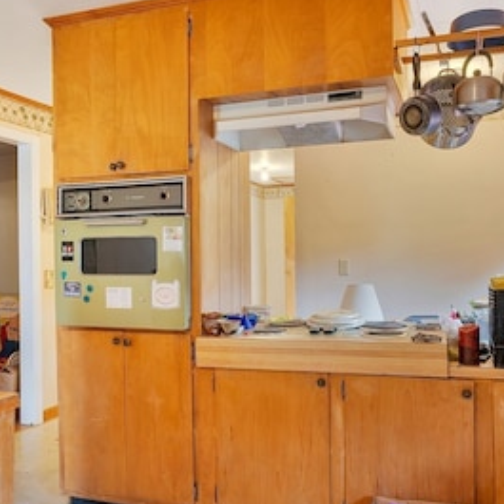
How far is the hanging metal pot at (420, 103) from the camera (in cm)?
226.2
